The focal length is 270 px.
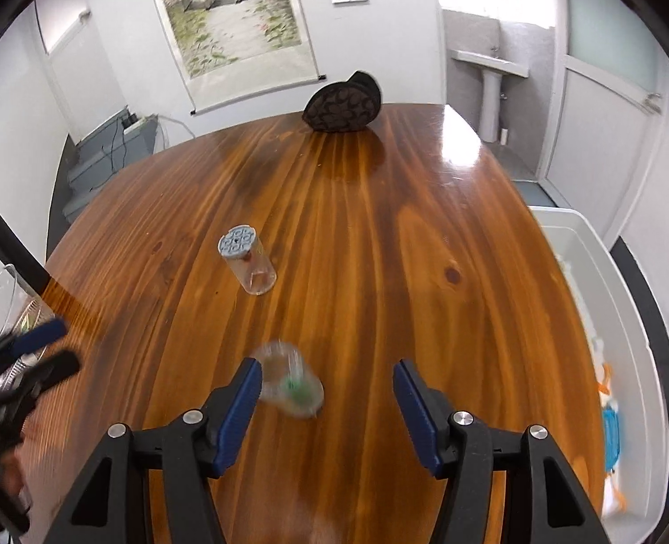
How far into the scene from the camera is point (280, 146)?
422 mm

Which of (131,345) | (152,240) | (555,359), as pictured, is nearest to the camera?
(555,359)

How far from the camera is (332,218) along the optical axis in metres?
0.272

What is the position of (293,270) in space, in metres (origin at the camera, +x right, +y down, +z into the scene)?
(-0.036, -0.001, 0.236)

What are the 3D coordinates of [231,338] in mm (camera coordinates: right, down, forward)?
(-81, 52, 200)

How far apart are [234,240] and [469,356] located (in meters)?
0.188

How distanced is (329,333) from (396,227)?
123 millimetres

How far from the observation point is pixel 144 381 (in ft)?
0.598

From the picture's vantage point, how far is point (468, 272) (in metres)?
0.208

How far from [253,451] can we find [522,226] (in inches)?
12.26

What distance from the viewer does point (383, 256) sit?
231mm

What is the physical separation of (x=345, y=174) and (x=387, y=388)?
0.843ft

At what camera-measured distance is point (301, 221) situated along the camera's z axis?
0.911ft

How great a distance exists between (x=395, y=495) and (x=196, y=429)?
0.124 metres

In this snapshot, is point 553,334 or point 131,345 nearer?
point 553,334

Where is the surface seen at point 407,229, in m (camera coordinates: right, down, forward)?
(0.068, -0.040, 0.249)

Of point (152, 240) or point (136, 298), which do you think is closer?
point (136, 298)

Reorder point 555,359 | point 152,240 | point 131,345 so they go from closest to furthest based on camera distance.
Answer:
point 555,359 → point 131,345 → point 152,240

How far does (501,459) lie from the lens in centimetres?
5.8

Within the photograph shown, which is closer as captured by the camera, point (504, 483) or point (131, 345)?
point (504, 483)

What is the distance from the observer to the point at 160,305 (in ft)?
0.771

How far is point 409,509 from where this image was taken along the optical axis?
0.355ft

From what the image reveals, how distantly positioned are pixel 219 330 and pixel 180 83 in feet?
5.345
